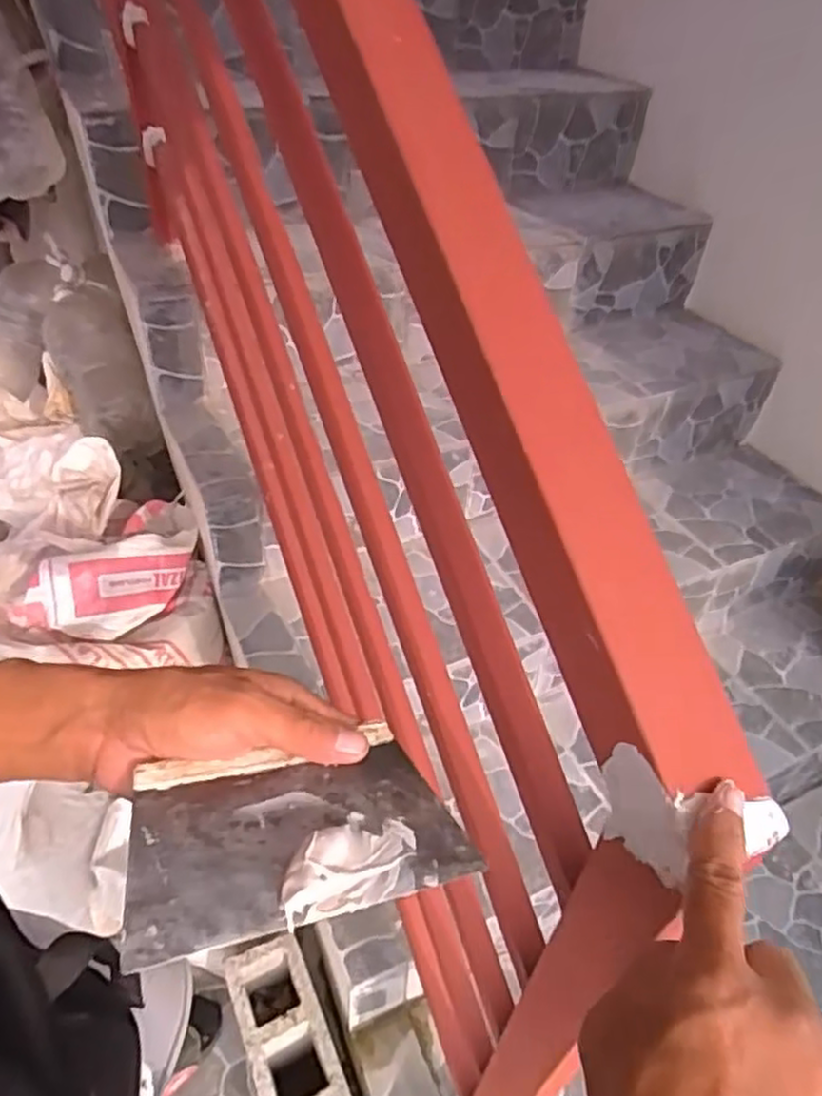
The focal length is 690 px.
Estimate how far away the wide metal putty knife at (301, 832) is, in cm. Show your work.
Edge pixels: (118, 947), (479, 852)
True size parallel to the image plane ≈ 15.8 cm
Apparent size = √((479 - 118)² + (947 - 852)²) = 373 px
Distance = focal length × true size / apparent size = 690 × 15.8 / 373 = 29.2 cm
